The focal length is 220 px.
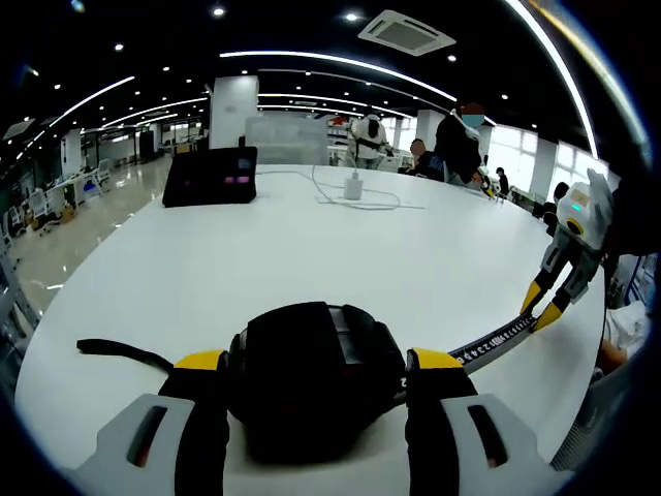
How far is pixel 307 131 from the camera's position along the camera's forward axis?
106.2cm

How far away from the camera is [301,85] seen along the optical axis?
4.47 meters

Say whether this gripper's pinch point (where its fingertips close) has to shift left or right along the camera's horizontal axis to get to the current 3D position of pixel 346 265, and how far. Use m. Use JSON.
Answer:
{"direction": "right", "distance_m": 0.025}

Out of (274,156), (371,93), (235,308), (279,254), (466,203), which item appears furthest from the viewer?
(371,93)

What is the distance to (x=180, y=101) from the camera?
365.4 cm

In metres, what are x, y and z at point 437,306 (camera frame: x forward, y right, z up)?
(0.221, 0.129, -0.062)

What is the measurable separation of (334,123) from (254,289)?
6.07 m

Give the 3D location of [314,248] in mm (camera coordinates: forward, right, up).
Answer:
(311, -15, 5)

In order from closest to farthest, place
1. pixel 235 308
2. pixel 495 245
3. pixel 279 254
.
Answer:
pixel 235 308 < pixel 279 254 < pixel 495 245

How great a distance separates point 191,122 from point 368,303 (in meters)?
5.90

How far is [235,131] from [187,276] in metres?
4.36

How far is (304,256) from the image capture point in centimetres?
28.9

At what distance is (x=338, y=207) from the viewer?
486mm

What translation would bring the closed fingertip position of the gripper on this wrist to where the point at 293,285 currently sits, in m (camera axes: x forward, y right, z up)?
(0.119, -0.037, 0.022)

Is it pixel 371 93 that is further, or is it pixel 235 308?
pixel 371 93

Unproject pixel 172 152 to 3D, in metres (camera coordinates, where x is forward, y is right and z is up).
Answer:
(3.868, -3.603, 2.372)

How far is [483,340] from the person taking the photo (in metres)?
0.16

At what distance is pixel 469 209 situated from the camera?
68.5 centimetres

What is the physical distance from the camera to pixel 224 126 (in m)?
3.39

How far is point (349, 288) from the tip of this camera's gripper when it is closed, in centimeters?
12.7

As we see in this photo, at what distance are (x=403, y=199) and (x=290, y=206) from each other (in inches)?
14.14

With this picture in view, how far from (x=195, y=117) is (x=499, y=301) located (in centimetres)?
590.8

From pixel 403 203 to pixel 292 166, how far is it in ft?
1.92

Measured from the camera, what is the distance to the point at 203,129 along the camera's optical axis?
147.07 inches

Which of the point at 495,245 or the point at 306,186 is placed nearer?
the point at 495,245

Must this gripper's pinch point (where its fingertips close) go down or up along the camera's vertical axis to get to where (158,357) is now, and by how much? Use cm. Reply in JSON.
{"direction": "down", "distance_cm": 2.2}

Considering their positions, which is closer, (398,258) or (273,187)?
(398,258)
